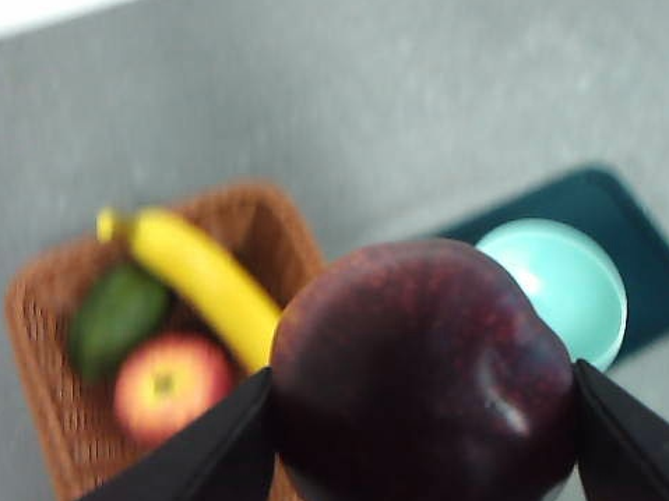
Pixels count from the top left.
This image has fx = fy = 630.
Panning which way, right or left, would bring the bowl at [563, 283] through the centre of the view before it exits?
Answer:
Right
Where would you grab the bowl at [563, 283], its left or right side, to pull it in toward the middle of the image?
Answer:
Left
